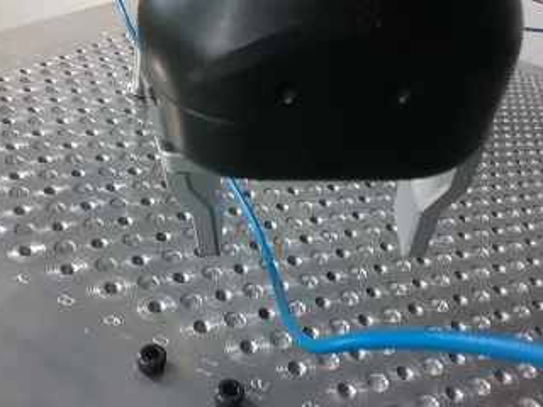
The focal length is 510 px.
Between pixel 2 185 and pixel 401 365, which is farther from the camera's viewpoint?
pixel 2 185

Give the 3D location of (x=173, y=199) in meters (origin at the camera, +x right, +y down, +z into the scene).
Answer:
(-0.051, -0.002, 0.268)

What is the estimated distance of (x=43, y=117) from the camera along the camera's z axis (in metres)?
0.306

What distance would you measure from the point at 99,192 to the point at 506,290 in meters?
0.212

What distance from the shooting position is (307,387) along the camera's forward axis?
18.8cm

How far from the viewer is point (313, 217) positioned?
0.923 ft

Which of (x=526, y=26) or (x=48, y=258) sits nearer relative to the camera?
(x=48, y=258)

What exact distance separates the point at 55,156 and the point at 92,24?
0.225 metres

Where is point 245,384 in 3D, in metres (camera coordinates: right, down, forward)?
(-0.009, 0.065, 0.183)

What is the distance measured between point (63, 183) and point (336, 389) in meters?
0.164

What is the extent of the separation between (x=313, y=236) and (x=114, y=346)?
118mm

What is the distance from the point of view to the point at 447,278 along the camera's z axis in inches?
10.28

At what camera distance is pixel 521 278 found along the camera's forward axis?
0.903 ft

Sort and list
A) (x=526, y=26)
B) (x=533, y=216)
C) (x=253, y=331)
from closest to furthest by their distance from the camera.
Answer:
1. (x=253, y=331)
2. (x=533, y=216)
3. (x=526, y=26)

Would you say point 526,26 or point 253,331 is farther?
point 526,26

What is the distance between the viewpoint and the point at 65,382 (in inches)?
6.65

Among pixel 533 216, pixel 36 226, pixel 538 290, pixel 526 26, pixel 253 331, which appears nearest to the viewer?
pixel 253 331

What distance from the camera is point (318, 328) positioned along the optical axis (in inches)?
8.41

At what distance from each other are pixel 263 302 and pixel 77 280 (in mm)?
77

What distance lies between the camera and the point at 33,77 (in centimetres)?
34.6

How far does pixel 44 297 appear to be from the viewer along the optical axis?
19.6cm

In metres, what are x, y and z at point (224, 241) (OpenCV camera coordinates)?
(-0.022, 0.018, 0.247)

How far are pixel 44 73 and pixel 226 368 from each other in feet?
0.858
